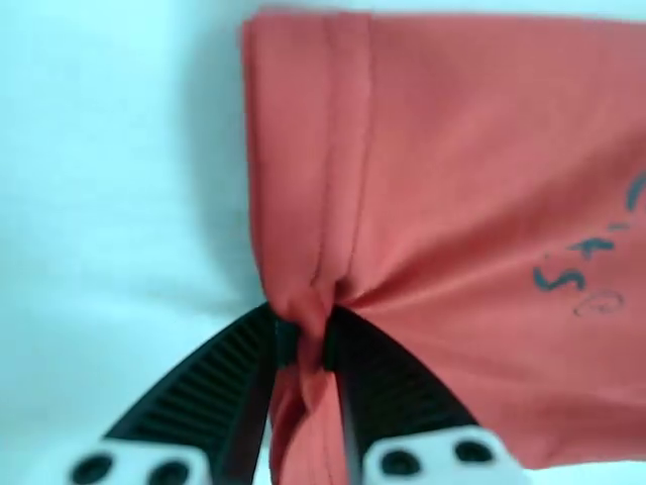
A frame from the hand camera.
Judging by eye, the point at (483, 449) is 77 mm from the camera.
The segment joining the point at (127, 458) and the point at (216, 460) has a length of 14 mm.
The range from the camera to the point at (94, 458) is 73 mm.
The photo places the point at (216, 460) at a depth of 78 mm.
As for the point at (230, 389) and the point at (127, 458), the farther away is the point at (230, 389).
